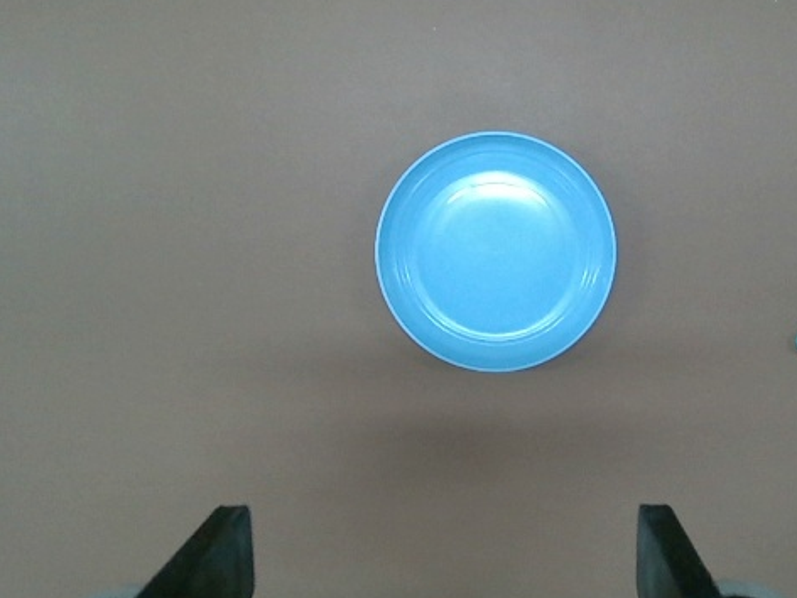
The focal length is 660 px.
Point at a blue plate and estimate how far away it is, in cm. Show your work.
Position in the image: (495, 252)
Edge pixels: (375, 251), (615, 251)
Apparent size = 615 − 375 = 240 px
True size ≈ 19.7 cm
Distance from the camera = focal length × true size ÷ apparent size = 660 × 19.7 ÷ 240 = 54.2 cm
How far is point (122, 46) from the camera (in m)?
0.546
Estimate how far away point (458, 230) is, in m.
0.552
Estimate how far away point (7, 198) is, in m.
0.557
